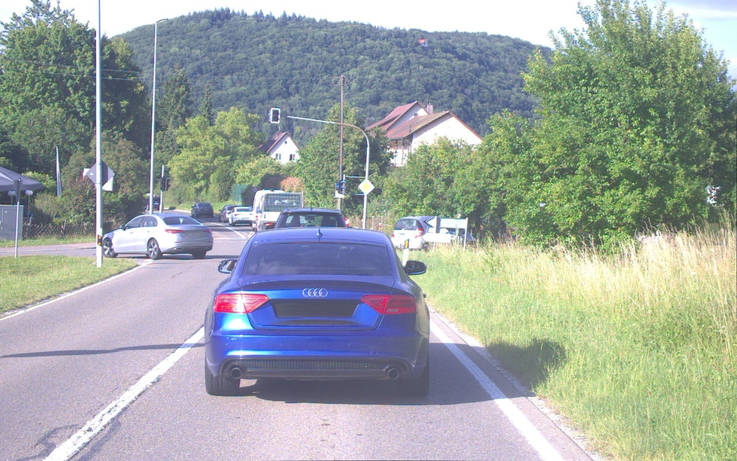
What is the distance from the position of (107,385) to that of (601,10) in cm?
2217

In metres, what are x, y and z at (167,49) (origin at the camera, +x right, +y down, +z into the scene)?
(-9.16, -8.09, 60.70)

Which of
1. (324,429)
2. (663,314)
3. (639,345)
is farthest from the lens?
(663,314)

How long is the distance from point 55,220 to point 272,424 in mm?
56269

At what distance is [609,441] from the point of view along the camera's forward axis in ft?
28.0

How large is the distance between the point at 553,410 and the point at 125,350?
5695 mm

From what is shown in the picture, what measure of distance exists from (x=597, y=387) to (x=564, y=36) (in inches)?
844

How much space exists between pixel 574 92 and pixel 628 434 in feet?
75.8

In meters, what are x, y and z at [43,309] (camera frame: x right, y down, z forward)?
(-4.92, 1.26, 20.11)

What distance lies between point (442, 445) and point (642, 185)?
70.7 feet

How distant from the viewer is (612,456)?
8.23 meters

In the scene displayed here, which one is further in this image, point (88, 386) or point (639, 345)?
point (639, 345)

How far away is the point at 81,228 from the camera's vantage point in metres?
59.3

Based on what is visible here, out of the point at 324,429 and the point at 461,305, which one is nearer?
the point at 324,429

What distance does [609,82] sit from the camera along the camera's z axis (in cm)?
3029

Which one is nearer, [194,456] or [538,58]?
[194,456]

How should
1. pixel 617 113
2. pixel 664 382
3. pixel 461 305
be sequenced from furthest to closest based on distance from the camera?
pixel 617 113 > pixel 461 305 > pixel 664 382

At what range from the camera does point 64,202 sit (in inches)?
2520

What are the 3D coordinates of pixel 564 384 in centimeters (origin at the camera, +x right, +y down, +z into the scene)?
(166, 131, 1099)

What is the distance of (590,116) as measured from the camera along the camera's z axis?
3000 cm

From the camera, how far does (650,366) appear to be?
1103cm

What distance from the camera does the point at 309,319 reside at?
962cm

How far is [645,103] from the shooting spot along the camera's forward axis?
2892cm
